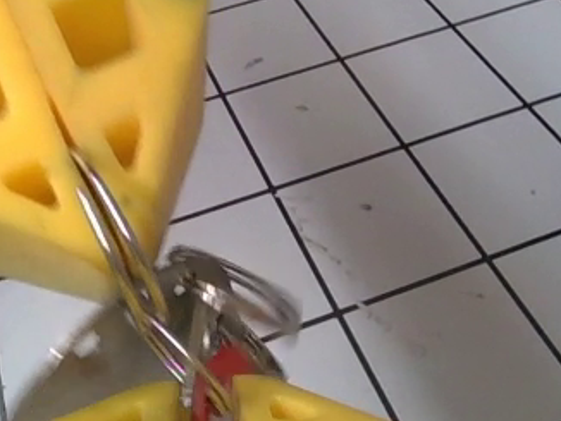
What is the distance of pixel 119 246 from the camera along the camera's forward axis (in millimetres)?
79

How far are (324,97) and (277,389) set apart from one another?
44.8 centimetres

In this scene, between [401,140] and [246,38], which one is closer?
[401,140]

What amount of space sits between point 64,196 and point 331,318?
0.345 m

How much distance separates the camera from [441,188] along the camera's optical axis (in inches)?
18.49

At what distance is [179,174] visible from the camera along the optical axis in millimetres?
88

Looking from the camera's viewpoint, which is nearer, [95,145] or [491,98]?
[95,145]

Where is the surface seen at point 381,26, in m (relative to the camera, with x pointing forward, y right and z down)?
(0.569, 0.082, -0.153)

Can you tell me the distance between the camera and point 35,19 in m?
0.078

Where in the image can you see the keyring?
[110,234]

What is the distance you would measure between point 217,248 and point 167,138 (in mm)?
359

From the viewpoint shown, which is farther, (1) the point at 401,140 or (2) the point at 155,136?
(1) the point at 401,140

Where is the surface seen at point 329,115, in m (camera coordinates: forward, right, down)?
(0.507, 0.035, -0.070)

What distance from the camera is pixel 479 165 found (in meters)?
0.481

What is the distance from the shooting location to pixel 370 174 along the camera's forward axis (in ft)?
1.561

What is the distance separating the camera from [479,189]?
469 millimetres

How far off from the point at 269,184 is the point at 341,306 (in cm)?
10.2

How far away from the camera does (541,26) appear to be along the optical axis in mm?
568
